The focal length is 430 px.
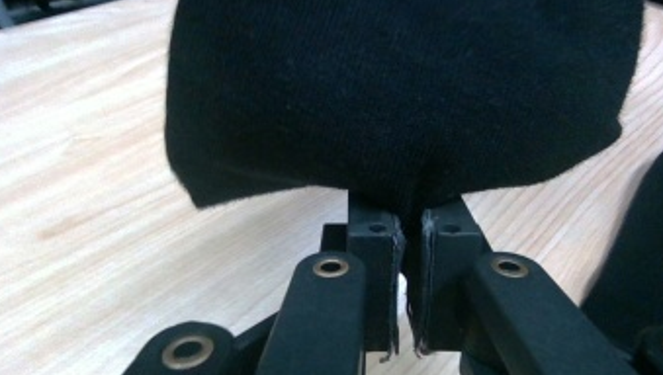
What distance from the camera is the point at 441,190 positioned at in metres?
0.090

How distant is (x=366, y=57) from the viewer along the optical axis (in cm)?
7.6

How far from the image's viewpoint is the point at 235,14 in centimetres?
7.3

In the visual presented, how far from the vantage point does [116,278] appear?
19.3 centimetres

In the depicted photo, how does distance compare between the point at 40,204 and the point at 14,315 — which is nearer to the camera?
the point at 14,315

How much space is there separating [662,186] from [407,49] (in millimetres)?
215

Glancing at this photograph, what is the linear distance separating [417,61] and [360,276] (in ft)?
0.131

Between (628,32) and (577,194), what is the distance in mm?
166

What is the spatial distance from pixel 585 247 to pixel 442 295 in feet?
0.509

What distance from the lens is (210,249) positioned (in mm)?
203

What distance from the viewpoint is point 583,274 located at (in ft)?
0.616

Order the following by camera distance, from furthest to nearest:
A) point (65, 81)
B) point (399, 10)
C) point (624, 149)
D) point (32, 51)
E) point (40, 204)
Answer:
point (32, 51)
point (65, 81)
point (624, 149)
point (40, 204)
point (399, 10)

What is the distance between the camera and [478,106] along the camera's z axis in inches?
3.17

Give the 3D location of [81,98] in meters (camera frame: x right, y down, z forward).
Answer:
(-0.168, -0.060, 0.294)

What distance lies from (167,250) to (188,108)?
0.448 ft

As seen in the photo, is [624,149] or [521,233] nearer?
[521,233]

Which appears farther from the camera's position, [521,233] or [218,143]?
[521,233]

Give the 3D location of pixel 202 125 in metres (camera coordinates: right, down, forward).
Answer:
(-0.025, -0.012, 0.086)

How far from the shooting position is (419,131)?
0.082m

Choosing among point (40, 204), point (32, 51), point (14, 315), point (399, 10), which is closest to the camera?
point (399, 10)

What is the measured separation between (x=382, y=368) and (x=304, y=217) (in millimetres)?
84

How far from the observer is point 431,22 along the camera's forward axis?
7.5 cm

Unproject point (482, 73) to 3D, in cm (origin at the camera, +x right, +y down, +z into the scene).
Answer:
(2.9, -2.2, 7.9)
